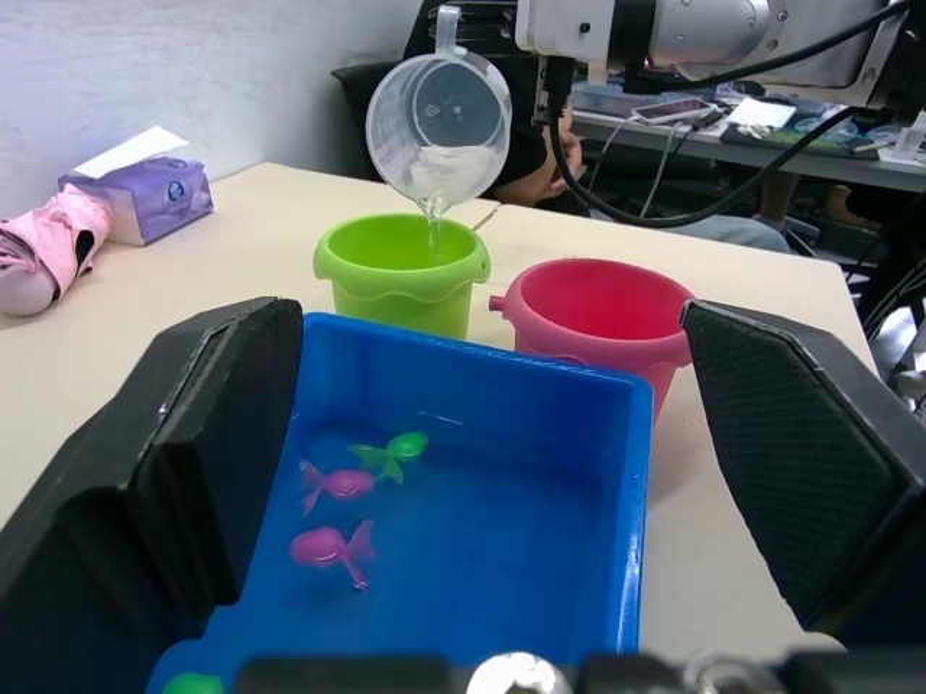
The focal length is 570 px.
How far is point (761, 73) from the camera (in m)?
0.289
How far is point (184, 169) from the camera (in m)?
0.613
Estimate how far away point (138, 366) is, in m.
0.066
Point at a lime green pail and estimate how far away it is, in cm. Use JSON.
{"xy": [381, 245], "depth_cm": 39.8}
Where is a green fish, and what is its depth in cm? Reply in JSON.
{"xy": [407, 447], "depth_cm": 30.0}
